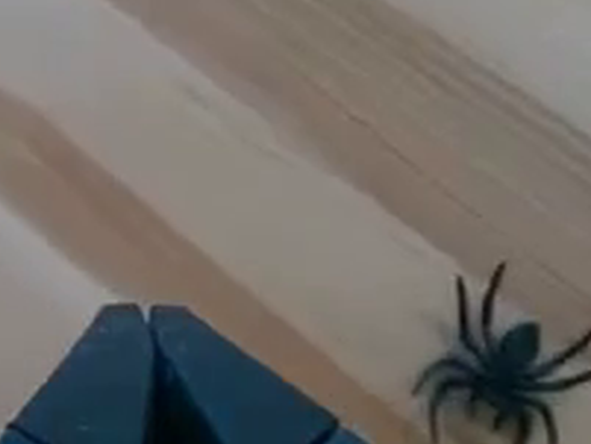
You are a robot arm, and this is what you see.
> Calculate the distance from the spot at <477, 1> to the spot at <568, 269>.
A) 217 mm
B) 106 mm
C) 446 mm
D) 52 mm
D)
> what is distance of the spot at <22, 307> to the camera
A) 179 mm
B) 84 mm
A)
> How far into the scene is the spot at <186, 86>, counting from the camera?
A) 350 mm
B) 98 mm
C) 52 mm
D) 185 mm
D)
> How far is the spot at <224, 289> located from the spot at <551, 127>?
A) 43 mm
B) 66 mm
B)
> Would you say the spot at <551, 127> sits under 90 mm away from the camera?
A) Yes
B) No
B)
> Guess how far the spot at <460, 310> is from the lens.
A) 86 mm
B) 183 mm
B)
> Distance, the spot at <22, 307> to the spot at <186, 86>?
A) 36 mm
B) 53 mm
B)
